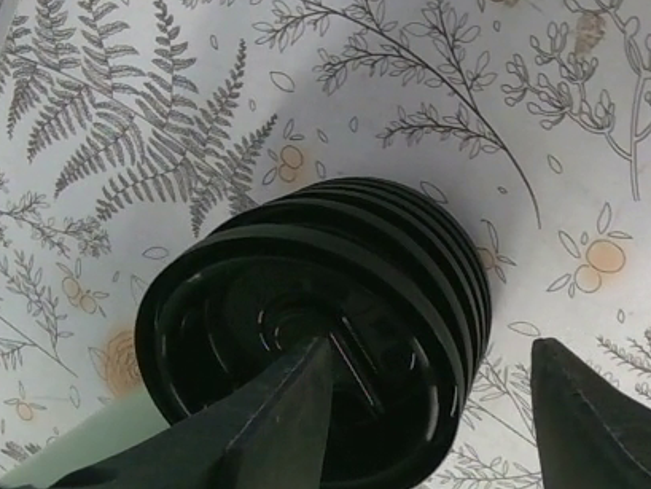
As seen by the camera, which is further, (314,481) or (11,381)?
(11,381)

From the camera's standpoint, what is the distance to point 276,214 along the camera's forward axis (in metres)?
0.187

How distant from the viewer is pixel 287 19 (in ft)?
0.797

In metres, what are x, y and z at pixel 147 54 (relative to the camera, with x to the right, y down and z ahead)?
(-0.065, -0.070, 0.270)

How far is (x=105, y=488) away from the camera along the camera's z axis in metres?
0.072

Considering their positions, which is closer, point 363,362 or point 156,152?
point 363,362

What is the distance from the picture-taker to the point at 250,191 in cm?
26.8

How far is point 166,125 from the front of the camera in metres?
0.275

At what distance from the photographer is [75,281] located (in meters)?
0.316

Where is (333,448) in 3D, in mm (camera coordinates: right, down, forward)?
(3, 60, 203)

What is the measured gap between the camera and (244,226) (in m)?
0.177

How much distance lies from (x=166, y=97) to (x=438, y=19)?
11.0 cm

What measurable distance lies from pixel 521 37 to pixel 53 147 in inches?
7.67

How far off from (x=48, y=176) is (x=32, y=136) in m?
0.017

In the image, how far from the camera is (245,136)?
0.262 m

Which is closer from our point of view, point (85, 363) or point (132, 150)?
point (132, 150)
